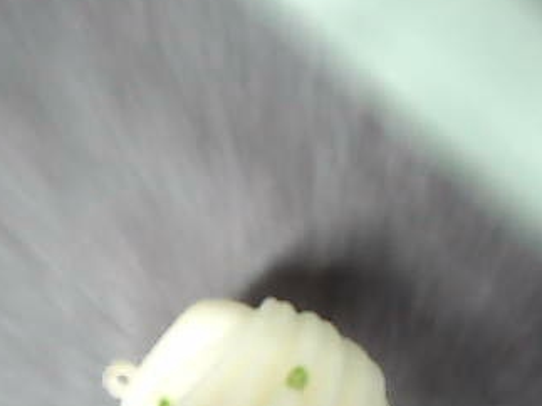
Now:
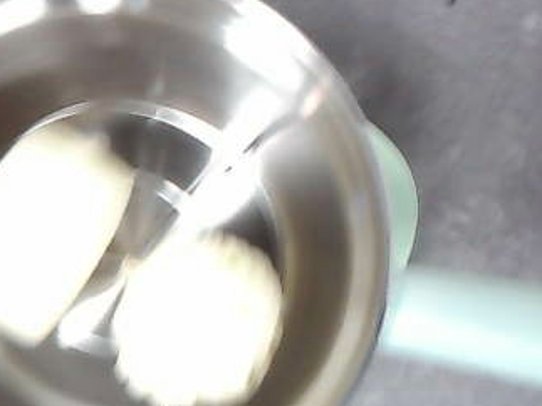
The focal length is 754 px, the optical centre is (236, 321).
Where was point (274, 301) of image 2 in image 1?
out of view
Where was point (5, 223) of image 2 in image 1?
out of view
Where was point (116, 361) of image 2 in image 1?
out of view
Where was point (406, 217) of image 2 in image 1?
out of view
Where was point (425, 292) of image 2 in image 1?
out of view
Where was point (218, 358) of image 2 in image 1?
out of view
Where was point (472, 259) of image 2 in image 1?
out of view
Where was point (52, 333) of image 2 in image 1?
out of view
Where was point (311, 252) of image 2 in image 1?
out of view
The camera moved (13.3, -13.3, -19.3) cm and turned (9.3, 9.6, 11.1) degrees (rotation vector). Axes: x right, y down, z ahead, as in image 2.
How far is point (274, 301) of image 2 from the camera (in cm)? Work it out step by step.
In image 1: out of view, so can't triangulate
Depth ≈ 22.8 cm
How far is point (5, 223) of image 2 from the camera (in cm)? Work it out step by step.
In image 1: out of view, so can't triangulate
Depth ≈ 21.2 cm
